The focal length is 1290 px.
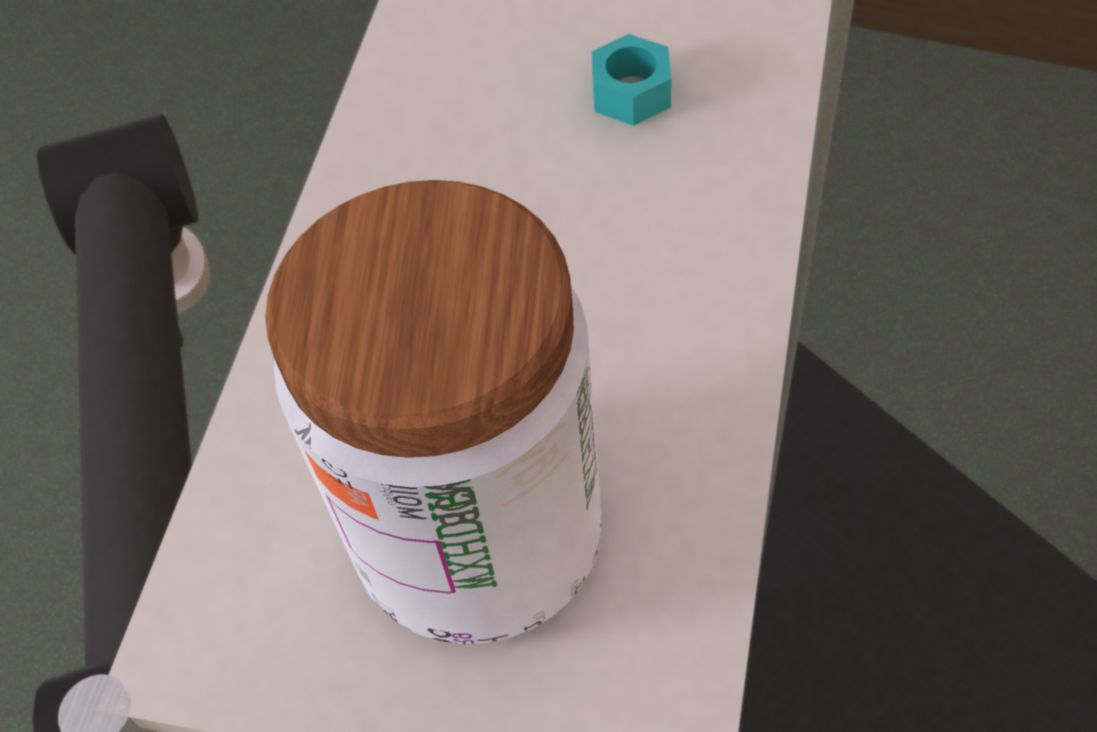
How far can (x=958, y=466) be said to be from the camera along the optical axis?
2.023 m

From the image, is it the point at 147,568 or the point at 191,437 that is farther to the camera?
the point at 191,437

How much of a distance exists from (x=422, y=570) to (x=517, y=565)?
2.2cm

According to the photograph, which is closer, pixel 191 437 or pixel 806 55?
pixel 806 55

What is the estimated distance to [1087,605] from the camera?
102.9cm

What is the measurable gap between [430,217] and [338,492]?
61mm

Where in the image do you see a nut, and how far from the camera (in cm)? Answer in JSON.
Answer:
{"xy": [631, 63], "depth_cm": 43.6}

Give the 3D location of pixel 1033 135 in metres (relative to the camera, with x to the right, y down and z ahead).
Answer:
(0.897, -0.427, 2.387)

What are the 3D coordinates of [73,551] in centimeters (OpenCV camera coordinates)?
(-75.4, 29.4, 204.6)

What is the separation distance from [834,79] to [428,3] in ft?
0.589

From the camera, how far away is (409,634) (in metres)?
0.335

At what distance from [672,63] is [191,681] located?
0.834 feet

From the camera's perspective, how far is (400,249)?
0.865 ft

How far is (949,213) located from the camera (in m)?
2.300

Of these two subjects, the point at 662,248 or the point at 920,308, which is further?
the point at 920,308

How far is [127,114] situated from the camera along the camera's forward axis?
2577mm

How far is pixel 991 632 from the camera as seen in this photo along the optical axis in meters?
1.022

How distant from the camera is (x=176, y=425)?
69.8 centimetres
